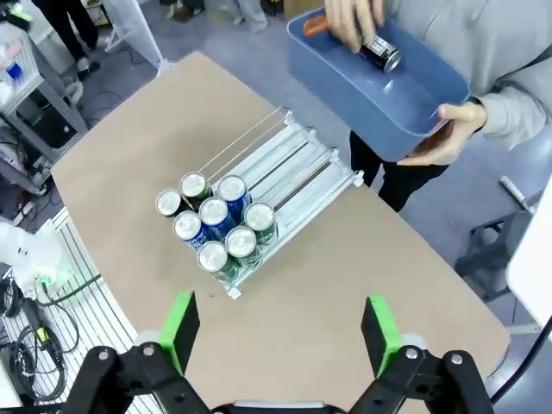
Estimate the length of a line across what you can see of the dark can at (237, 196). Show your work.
True size ≈ 4.2 cm
Edge pixels: (227, 203), (248, 190)
Size in pixels = √((248 - 227)² + (203 - 190)²) = 25 px
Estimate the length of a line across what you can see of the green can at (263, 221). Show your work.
True size ≈ 4.8 cm
Edge pixels: (247, 225), (275, 220)
Size in pixels = √((275 - 247)² + (225 - 220)²) = 28 px
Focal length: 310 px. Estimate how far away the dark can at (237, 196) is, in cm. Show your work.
Depth = focal length · true size / size in pixels = 310 · 4.2 / 25 = 52.1 cm
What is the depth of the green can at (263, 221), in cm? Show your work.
Depth = focal length · true size / size in pixels = 310 · 4.8 / 28 = 53.1 cm
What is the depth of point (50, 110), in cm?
168.9
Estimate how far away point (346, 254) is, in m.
0.632
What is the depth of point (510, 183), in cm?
155.7
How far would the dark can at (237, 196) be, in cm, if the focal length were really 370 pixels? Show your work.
Depth = focal length · true size / size in pixels = 370 · 4.2 / 25 = 62.2 cm
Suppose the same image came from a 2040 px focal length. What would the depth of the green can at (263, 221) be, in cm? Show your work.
Depth = focal length · true size / size in pixels = 2040 · 4.8 / 28 = 349.7 cm
